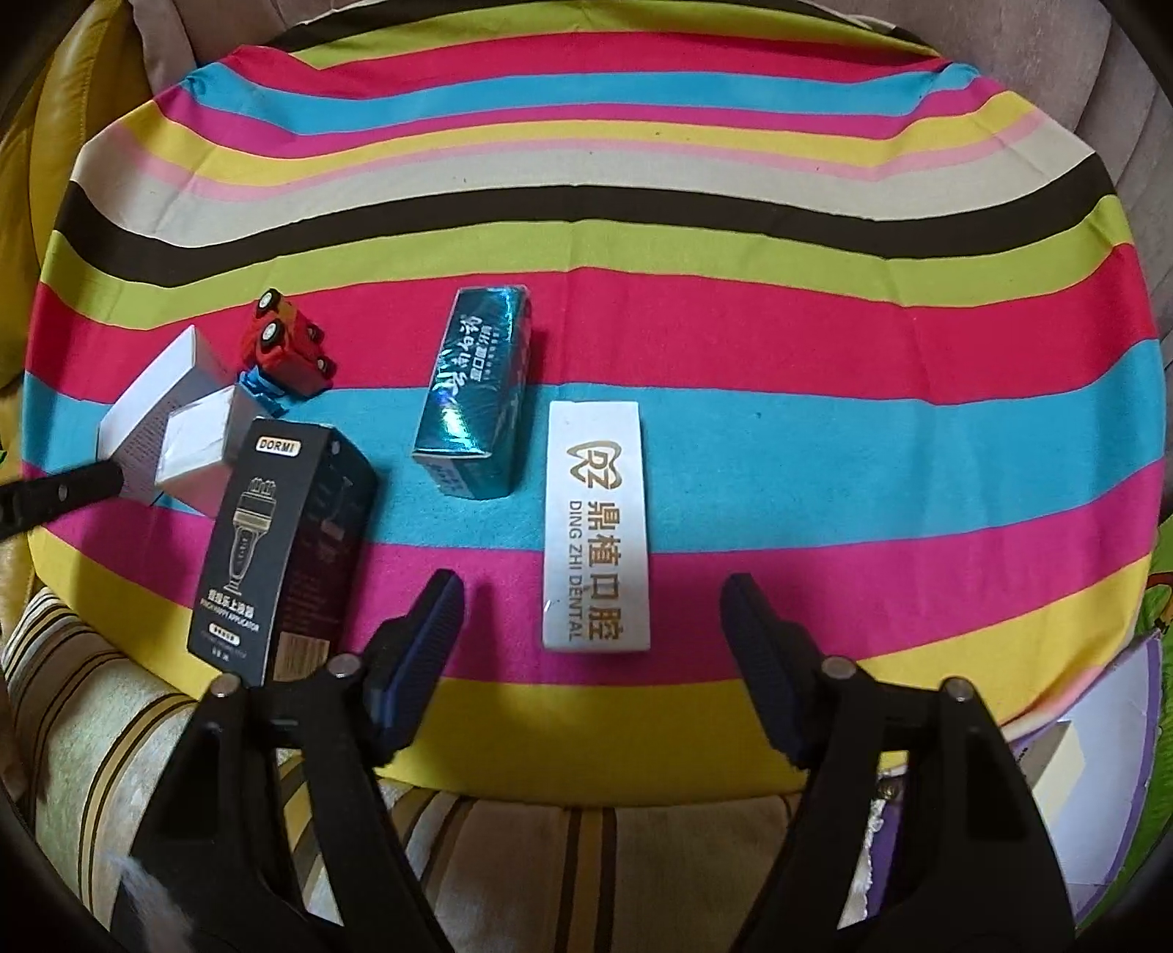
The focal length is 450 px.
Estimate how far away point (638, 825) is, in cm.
9.6
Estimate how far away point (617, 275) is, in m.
0.200
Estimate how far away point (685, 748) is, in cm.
11.4
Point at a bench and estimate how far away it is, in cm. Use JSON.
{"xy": [879, 352], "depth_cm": 18.2}
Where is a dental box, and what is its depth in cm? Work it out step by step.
Pixel: (595, 528)
Edge pixels: (544, 527), (646, 527)
Span in pixels = 646 - 544 = 102 px
Physical span ≈ 3.0 cm
Distance = focal length × physical span / span in pixels = 450 × 3.0 / 102 = 13.2 cm
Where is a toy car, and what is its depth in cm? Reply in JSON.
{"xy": [289, 345], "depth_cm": 14.7}
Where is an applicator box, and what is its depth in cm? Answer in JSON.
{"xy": [274, 545], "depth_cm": 10.2}
